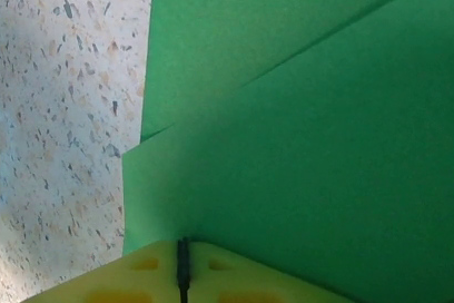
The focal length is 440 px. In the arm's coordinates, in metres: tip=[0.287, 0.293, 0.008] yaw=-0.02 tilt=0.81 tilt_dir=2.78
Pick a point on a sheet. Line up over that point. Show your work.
Sheet: at (322, 52)
Going straight down, the gripper lands at: (190, 261)
Offset right in the picture ≈ 0.028 m
Offset up in the picture ≈ 0.047 m
Picture right, in the arm's axes = (cos(yaw), sin(yaw)) = (cos(-0.02), sin(-0.02)) = (1.000, -0.020)
Picture up, in the arm's axes = (-sin(yaw), cos(yaw)) = (0.020, 1.000)
Move = offset right × picture right + offset up × picture up = 0.028 × (1.000, -0.020) + 0.047 × (0.020, 1.000) = (0.029, 0.046) m
Target = tip + move = (0.287, 0.293) + (0.029, 0.046) = (0.316, 0.339) m
Length of the move = √(0.029² + 0.046²) = 0.054 m
Lined up to begin with (within 0.02 m)? 0.054 ≥ 0.02, so no
